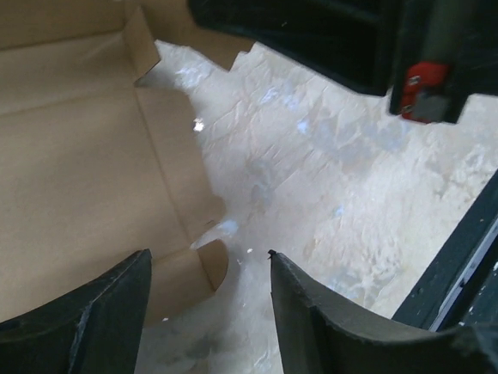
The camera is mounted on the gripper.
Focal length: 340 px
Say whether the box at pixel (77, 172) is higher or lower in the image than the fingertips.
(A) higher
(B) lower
(A) higher
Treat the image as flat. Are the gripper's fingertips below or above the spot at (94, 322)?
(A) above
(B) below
(A) above
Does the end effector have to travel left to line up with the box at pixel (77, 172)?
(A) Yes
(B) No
(A) Yes
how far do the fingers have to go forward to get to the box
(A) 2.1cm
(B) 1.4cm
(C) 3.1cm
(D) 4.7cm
(C) 3.1cm
